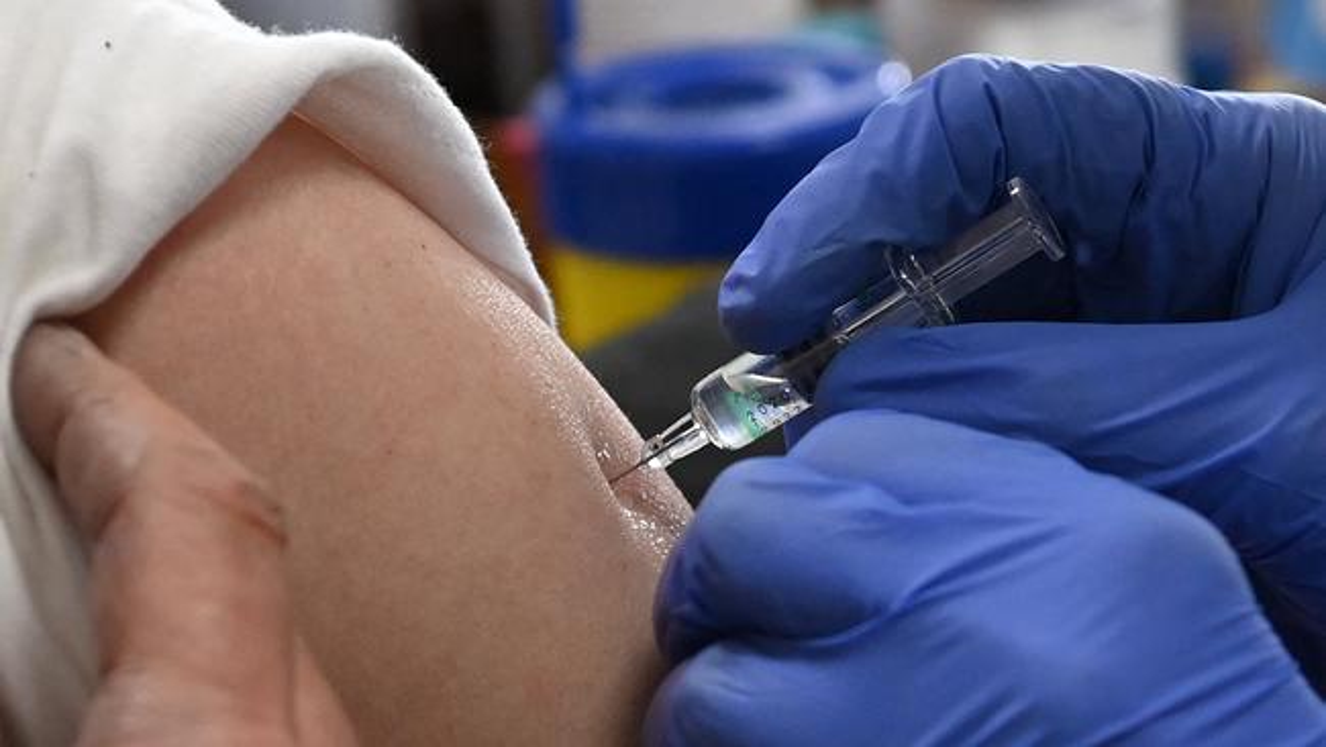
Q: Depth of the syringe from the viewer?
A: 0.510 meters
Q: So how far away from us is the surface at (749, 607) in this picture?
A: 0.468 meters
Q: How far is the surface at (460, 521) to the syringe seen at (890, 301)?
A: 0.101 meters
